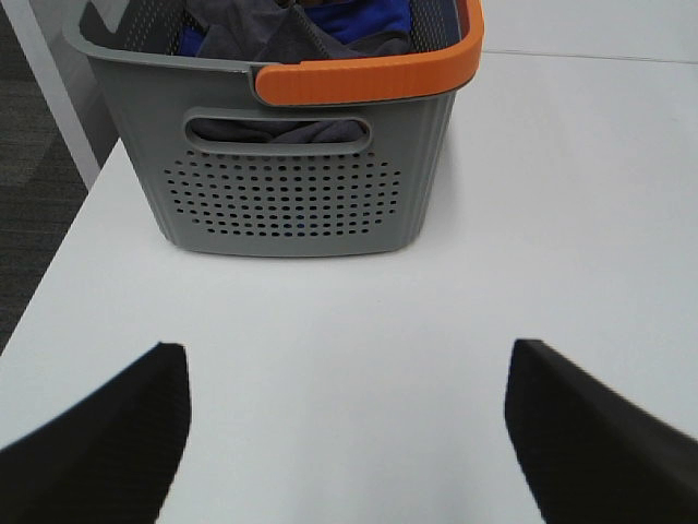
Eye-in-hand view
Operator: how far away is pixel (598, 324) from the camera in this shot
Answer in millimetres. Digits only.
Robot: 426
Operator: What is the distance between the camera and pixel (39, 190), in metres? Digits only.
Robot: 1.524
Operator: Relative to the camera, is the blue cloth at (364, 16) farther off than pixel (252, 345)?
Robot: yes
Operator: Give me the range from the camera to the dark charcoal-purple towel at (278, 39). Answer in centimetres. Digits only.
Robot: 48.4
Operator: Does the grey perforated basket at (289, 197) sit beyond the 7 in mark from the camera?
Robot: yes
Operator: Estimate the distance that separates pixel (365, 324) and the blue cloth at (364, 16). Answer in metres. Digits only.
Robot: 0.343
